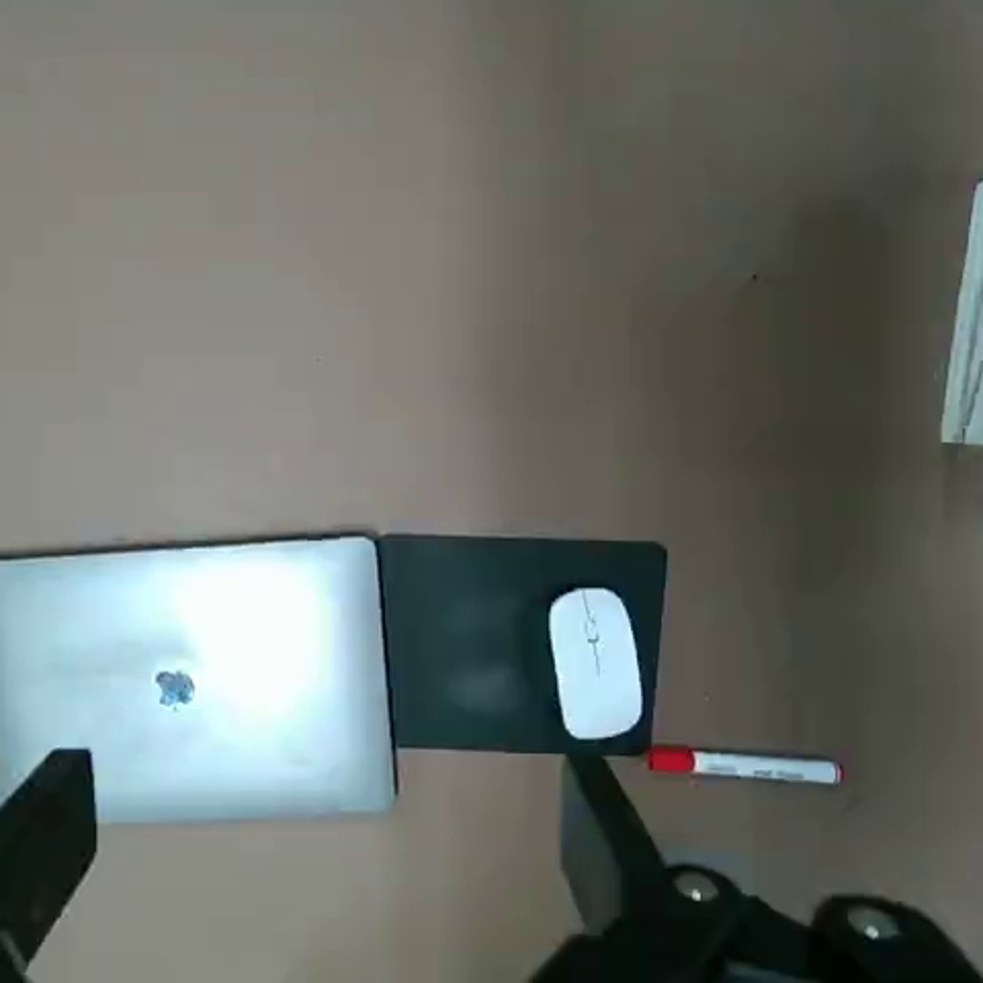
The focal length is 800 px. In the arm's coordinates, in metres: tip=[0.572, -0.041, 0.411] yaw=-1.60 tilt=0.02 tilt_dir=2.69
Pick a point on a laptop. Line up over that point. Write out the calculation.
Laptop: at (216, 674)
Spot straight below the gripper: (378, 491)
Gap right in the picture ~ -0.118 m
Gap up in the picture ~ -0.134 m
Picture right, in the arm's axes = (cos(yaw), sin(yaw)) = (cos(-1.60), sin(-1.60)) = (-0.029, -1.000)
Picture up, in the arm's axes = (-sin(yaw), cos(yaw)) = (1.000, -0.029)
Move = gap right * picture right + gap up * picture up = -0.118 * (-0.029, -1.000) + (-0.134) * (1.000, -0.029) = (-0.131, 0.122) m
New position = tip + move = (0.572, -0.041) + (-0.131, 0.122) = (0.441, 0.081) m
Distance to move = sqrt((-0.131)**2 + 0.122**2) = 0.179 m
Lined up before the move (within 0.02 m)? 0.179 >= 0.02, so no
